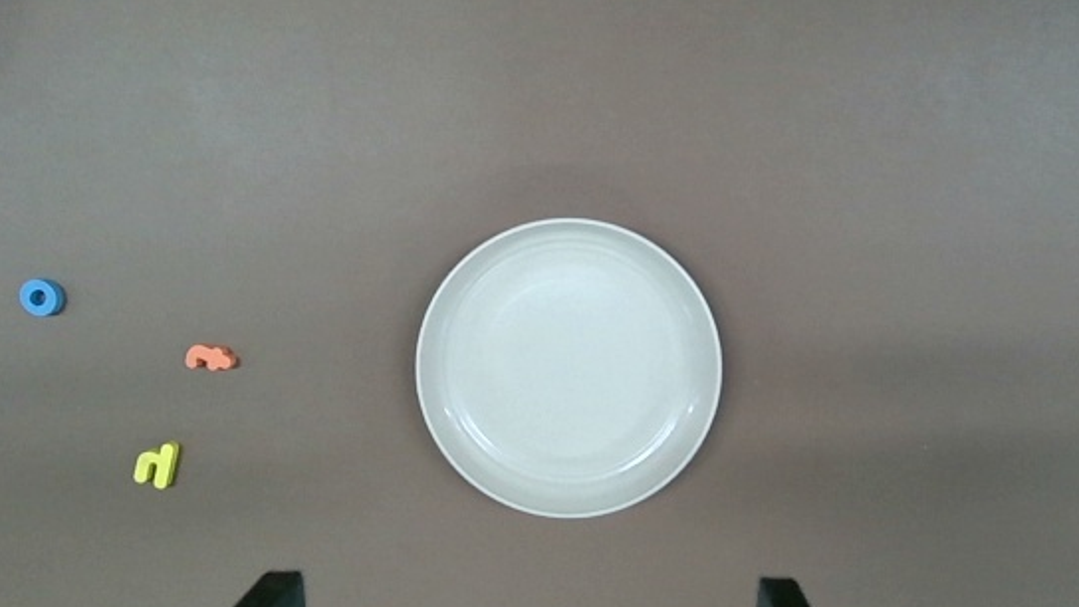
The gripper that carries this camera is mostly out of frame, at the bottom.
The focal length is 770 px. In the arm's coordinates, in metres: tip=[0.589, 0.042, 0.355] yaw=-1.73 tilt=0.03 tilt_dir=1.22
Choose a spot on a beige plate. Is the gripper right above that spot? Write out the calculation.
Beige plate: at (568, 367)
Spot straight below the gripper: (582, 345)
Error right in the image ≈ -0.010 m
Error up in the image ≈ -0.015 m
Image right, in the arm's axes = (cos(yaw), sin(yaw)) = (cos(-1.73), sin(-1.73)) = (-0.159, -0.987)
Image up, in the arm's axes = (-sin(yaw), cos(yaw)) = (0.987, -0.159)
Move = error right · image right + error up · image up = -0.010 · (-0.159, -0.987) + (-0.015) · (0.987, -0.159) = (-0.013, 0.012) m
Target = tip + move = (0.589, 0.042) + (-0.013, 0.012) = (0.576, 0.054) m
Distance to move = √((-0.013)² + 0.012²) = 0.018 m
Lined up (within 0.02 m)? 0.018 < 0.02, so yes
